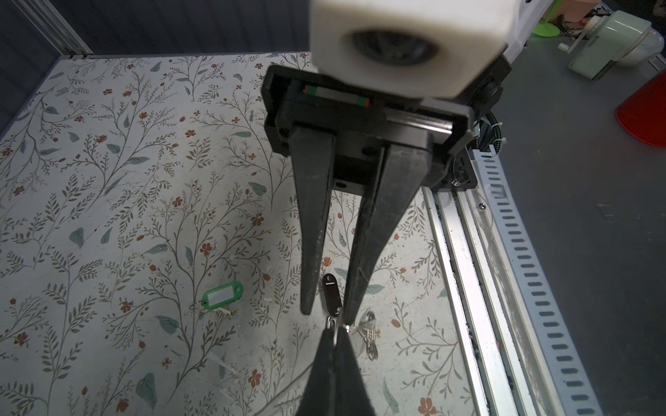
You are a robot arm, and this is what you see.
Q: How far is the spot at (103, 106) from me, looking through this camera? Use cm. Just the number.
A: 43.7
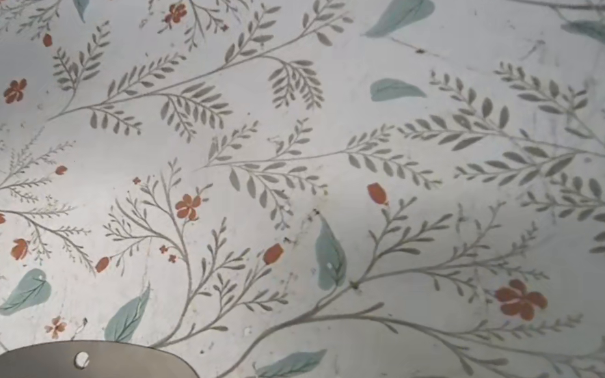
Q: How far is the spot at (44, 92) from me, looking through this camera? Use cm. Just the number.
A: 25.7
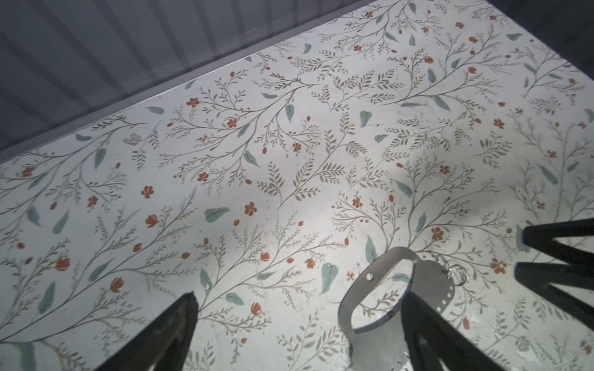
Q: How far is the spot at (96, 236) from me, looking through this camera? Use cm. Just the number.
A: 26.3
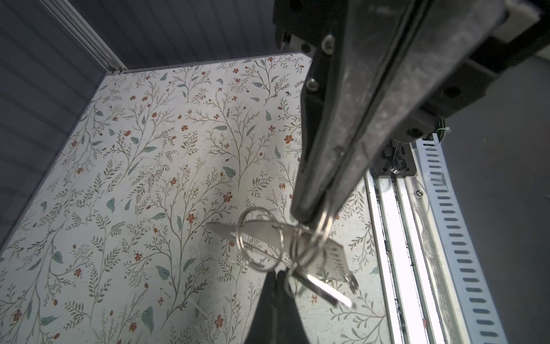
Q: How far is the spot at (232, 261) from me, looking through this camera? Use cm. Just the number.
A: 31.6
